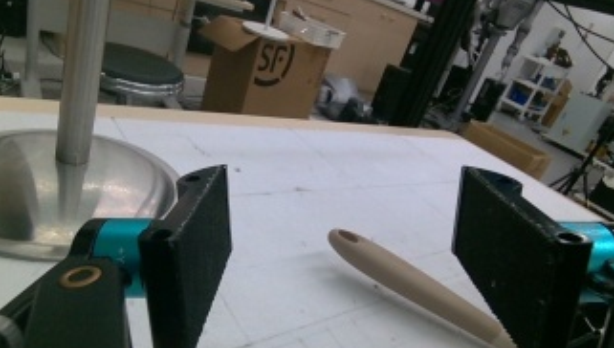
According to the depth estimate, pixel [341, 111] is 262.3 centimetres from the camera.
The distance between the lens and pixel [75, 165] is 25.6 centimetres.
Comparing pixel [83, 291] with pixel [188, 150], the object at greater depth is pixel [188, 150].
